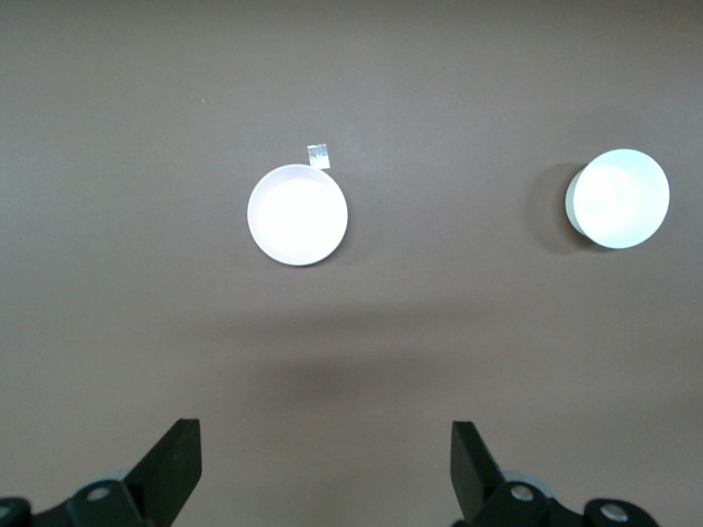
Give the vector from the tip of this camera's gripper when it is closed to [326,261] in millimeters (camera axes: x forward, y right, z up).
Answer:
(394, -26, 71)

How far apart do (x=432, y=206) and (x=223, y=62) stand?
1.034ft

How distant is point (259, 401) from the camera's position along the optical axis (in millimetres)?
585

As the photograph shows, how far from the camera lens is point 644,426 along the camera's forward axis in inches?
23.50

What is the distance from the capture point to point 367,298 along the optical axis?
1.855 feet

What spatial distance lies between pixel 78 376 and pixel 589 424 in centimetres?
71.1

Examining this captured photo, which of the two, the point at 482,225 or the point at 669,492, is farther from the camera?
the point at 669,492

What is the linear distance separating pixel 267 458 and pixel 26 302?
15.15 inches

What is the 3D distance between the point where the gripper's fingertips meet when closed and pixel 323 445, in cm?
47.1

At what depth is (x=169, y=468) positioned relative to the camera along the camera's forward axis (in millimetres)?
124

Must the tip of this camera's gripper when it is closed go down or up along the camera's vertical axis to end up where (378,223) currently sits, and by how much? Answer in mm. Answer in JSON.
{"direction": "up", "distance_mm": 120}

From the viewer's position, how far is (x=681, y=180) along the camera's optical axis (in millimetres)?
546

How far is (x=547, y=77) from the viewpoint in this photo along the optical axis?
526 millimetres

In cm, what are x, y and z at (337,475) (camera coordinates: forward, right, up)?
(60.2, -2.4, -29.5)

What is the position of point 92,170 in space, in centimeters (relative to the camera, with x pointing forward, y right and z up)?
(53.5, -33.2, 12.4)

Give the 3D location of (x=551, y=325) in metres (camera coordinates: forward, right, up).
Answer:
(0.574, 0.267, -0.078)

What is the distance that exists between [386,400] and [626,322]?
1.131 feet

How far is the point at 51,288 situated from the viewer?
1.826 ft

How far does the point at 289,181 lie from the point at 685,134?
1.665 feet

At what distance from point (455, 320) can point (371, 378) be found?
138mm

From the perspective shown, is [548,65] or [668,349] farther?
[668,349]

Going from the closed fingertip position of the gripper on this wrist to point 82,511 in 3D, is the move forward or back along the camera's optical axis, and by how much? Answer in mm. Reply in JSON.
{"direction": "back", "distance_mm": 67}

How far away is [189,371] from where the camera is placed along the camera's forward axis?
1.894 feet

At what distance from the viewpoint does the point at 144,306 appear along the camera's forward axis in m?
0.56
